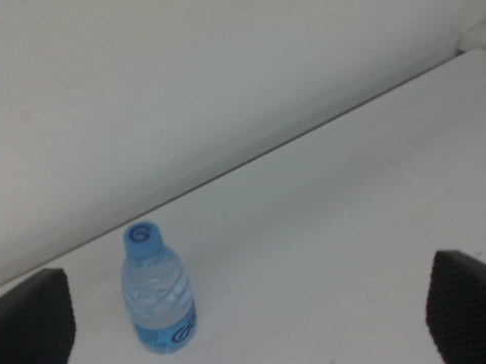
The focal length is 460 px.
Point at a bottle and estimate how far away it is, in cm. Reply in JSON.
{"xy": [157, 293], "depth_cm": 42.5}
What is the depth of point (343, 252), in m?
0.568
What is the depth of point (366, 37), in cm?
76.2
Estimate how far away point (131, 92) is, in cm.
57.1
